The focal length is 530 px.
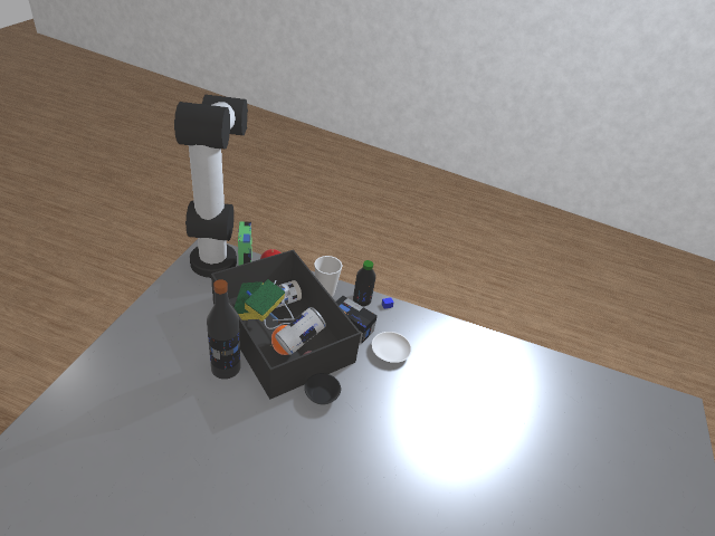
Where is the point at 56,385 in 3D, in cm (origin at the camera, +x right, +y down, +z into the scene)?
(-73.7, 28.9, 129.7)

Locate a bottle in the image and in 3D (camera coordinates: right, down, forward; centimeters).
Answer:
(364, 284), at (2.2, 4.8, 157.3)

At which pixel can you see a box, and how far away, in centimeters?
[245, 242], 152.7 centimeters

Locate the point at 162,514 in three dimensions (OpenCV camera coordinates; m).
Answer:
(-0.405, 0.512, 1.100)

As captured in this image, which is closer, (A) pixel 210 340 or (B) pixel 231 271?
(A) pixel 210 340

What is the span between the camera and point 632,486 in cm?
128.0

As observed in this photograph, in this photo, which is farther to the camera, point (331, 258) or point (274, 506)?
point (331, 258)

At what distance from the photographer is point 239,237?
5.027 ft

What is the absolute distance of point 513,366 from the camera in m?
1.521

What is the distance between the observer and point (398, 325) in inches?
62.60

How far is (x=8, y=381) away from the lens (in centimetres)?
227.0

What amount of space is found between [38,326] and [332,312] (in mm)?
1771

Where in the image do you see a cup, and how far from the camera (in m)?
[327, 267], 1.640 m

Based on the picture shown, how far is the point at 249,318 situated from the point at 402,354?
0.443 metres

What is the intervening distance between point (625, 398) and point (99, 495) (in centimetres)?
134.8

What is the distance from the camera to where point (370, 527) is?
3.709ft

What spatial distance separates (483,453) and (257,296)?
707 millimetres

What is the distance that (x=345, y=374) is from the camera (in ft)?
4.686

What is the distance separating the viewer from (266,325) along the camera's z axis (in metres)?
1.462

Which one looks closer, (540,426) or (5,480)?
(5,480)

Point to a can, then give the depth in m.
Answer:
[301, 331], 1.346 m
